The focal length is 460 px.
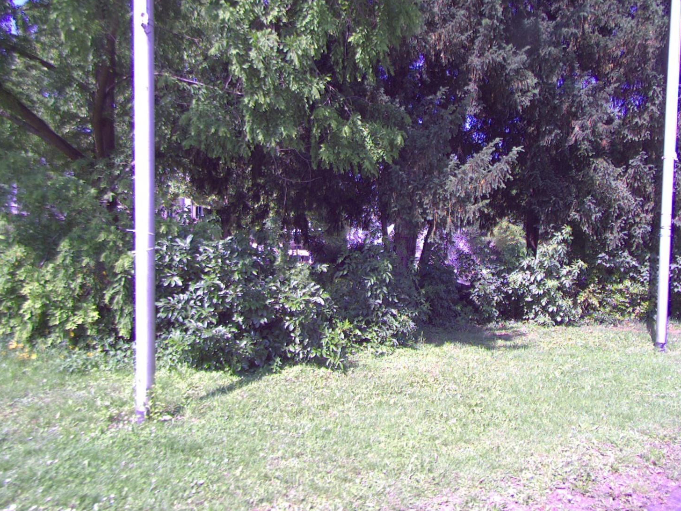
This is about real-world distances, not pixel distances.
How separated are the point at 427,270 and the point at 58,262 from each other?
749 cm

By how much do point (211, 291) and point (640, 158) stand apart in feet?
32.4

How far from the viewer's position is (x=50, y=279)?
501cm

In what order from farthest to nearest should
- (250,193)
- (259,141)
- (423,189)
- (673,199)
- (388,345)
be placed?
1. (250,193)
2. (673,199)
3. (388,345)
4. (423,189)
5. (259,141)

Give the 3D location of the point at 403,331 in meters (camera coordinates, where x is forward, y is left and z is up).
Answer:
(6.66, -0.92, -1.06)

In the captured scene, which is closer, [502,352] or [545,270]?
[502,352]

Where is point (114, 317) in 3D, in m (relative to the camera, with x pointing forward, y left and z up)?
(5.24, 2.56, -0.67)

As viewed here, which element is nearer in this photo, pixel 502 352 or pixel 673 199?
pixel 502 352

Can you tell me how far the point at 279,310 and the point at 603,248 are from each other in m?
8.01

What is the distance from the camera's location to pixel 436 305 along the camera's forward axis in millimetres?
10058

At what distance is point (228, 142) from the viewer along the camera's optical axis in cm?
559

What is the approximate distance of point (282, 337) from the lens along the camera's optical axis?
5.47 m

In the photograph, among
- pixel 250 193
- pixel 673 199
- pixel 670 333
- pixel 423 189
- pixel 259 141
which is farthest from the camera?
pixel 250 193

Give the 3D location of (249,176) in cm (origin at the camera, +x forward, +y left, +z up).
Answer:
(1085, 214, 177)

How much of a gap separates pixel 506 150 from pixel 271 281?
3.19 metres

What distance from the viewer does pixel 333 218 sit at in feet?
39.6

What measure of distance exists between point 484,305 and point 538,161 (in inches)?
125

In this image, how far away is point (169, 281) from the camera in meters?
5.23

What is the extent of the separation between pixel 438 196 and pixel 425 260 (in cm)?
528

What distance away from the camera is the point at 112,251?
494 centimetres

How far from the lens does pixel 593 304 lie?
10.4m

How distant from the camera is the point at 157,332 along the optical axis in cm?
536

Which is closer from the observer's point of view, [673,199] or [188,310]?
[188,310]
